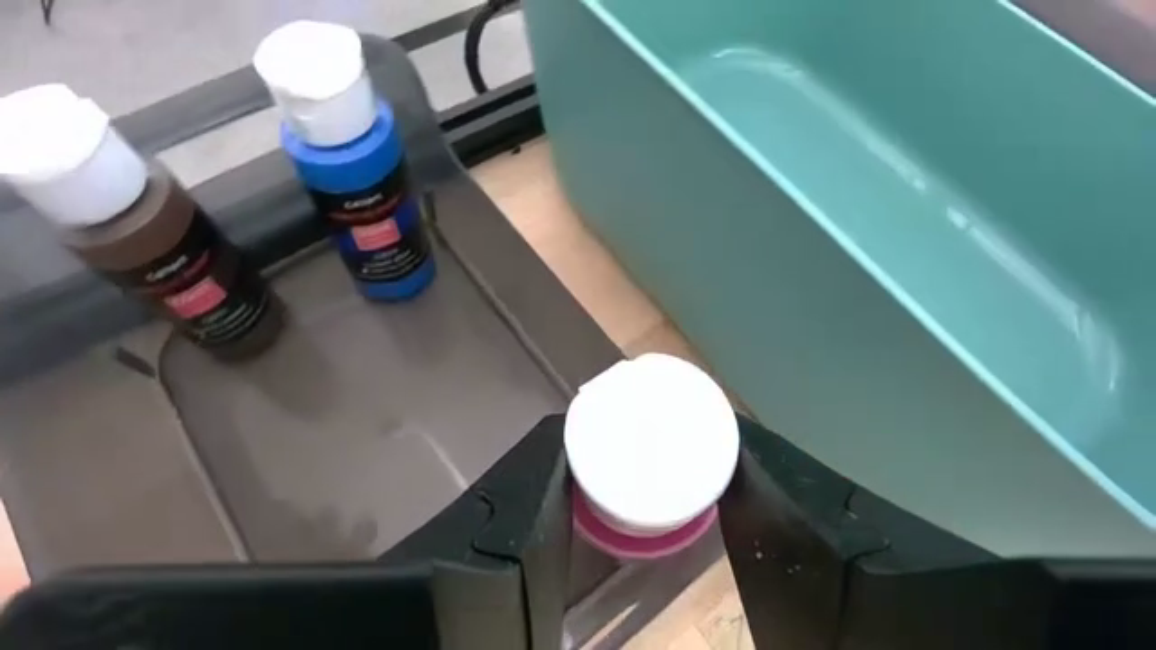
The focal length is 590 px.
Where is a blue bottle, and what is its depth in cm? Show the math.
Pixel: (338, 129)
Edges: (303, 181), (399, 138)
Size in pixels = √((399 − 303)² + (181 − 138)²) = 105 px
Real size ≈ 3.2 cm
Distance = focal length × real size / size in pixels = 590 × 3.2 / 105 = 18.0 cm
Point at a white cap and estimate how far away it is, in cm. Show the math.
Pixel: (307, 60)
Edges: (277, 103), (364, 59)
Size in pixels = √((364 − 277)² + (103 − 59)²) = 97 px
Real size ≈ 2.7 cm
Distance = focal length × real size / size in pixels = 590 × 2.7 / 97 = 16.4 cm
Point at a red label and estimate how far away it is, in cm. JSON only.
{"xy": [190, 304], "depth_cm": 19.2}
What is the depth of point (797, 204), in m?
0.12
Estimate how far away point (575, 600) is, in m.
0.19
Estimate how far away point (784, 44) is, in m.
0.30
